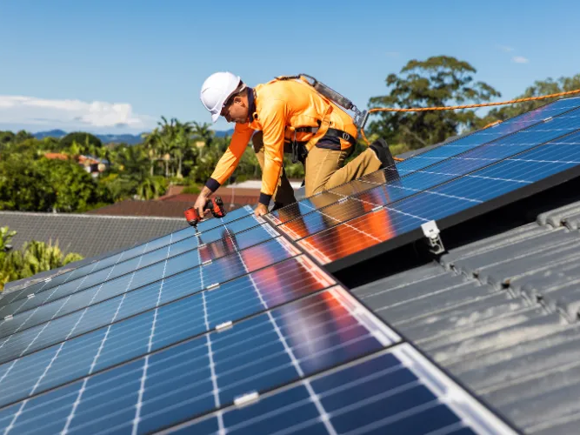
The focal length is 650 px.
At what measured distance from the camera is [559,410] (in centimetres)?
262

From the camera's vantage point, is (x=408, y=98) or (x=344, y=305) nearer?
(x=344, y=305)

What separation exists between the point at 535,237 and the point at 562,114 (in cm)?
328

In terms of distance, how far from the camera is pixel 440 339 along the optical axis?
11.6ft

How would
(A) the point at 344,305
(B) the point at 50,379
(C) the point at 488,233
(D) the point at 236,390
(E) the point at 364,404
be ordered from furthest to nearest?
(C) the point at 488,233, (B) the point at 50,379, (A) the point at 344,305, (D) the point at 236,390, (E) the point at 364,404

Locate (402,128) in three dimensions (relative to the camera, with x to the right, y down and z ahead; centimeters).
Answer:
(1247, -992, 7293)

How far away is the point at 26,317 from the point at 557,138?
5438mm

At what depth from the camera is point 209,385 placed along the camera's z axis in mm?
3011

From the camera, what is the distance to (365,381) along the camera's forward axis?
2.50 meters

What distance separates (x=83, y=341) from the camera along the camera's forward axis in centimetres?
476

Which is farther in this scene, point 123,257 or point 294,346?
point 123,257

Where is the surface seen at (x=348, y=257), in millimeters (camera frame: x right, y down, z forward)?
(384, 267, 4318)

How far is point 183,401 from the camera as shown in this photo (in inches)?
116

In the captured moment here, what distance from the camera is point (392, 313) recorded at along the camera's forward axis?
406 centimetres

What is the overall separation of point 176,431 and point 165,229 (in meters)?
39.6

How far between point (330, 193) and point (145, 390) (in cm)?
432

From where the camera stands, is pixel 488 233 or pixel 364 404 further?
pixel 488 233

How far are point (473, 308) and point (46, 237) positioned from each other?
4607 cm

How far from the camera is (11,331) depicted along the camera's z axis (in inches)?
242

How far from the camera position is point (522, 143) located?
21.0 feet

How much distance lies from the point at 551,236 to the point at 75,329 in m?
3.70

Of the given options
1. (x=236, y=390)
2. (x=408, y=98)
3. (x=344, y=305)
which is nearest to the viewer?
(x=236, y=390)

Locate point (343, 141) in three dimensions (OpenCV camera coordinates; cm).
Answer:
(62, -87, 751)
